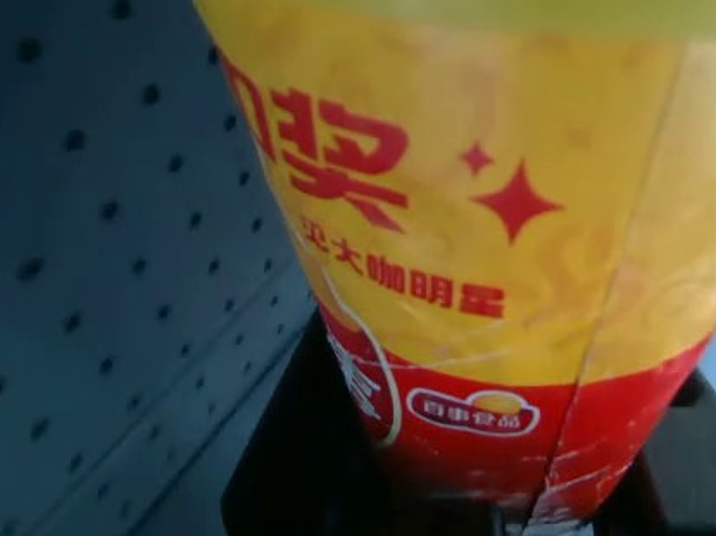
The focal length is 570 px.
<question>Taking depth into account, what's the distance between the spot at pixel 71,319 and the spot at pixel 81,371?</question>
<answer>about 2.1 centimetres</answer>
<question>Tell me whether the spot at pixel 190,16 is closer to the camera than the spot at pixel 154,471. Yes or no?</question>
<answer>yes</answer>
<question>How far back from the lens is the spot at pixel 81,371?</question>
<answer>about 18.0 centimetres</answer>
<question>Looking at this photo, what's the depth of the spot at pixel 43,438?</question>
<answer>about 17.8 centimetres</answer>
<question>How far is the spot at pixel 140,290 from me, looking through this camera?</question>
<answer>about 18.6 centimetres</answer>
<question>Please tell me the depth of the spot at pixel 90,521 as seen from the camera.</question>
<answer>about 21.3 centimetres</answer>
